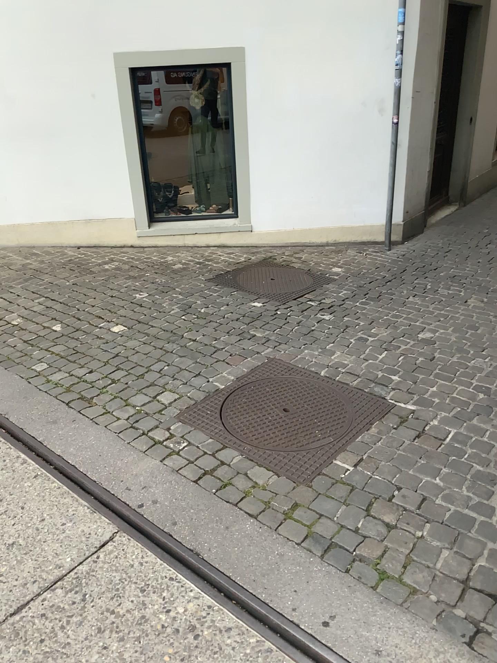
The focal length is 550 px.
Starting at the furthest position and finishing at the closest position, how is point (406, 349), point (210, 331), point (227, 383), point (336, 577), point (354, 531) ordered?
1. point (210, 331)
2. point (406, 349)
3. point (227, 383)
4. point (354, 531)
5. point (336, 577)

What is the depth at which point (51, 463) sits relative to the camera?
239 cm

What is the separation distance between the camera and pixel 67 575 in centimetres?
188

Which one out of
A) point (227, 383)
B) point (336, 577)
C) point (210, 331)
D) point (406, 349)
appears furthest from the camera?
point (210, 331)

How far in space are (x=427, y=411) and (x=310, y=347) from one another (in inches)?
36.2

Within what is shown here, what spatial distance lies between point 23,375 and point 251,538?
181 centimetres

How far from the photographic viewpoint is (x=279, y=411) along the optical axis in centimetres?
276

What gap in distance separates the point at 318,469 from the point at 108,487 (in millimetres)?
880

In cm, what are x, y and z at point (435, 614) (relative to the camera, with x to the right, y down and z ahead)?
(58, 89, 168)

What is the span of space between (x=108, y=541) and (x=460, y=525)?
4.23ft

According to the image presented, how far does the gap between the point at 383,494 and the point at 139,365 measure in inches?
64.5

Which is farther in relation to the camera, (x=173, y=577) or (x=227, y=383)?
(x=227, y=383)

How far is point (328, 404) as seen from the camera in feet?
9.25

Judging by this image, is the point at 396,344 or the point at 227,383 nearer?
the point at 227,383

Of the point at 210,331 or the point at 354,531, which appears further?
the point at 210,331

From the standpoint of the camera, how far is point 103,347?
3.45 m

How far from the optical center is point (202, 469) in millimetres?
2354

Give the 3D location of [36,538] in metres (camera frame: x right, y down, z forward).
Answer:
(-0.78, 0.80, 2.03)

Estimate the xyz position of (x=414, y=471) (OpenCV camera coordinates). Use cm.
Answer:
(70, 62, 229)

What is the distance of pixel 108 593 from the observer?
71.0 inches

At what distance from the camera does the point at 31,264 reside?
4977 millimetres

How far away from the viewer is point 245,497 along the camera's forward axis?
7.19 feet

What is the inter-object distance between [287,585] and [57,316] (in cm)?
275
